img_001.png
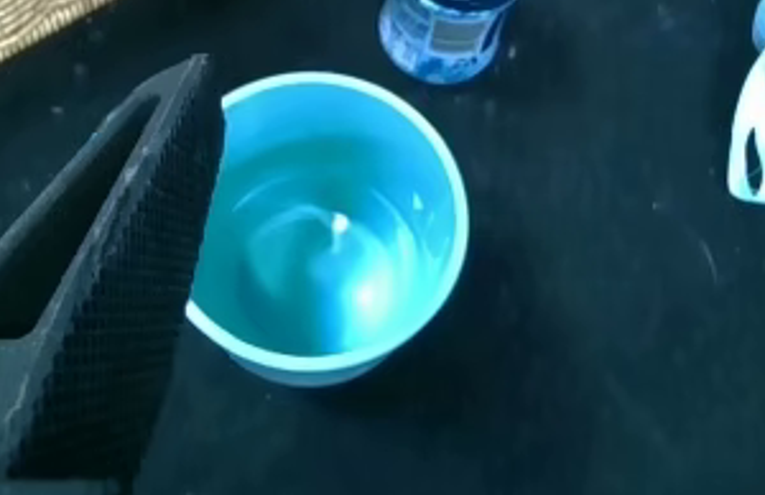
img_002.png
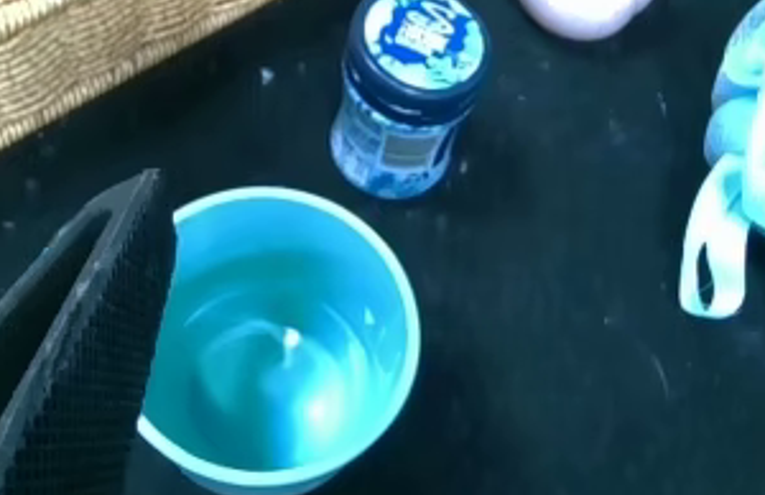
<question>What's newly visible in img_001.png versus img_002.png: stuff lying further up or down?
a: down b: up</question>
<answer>a</answer>
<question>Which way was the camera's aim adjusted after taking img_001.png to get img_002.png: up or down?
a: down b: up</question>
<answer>b</answer>
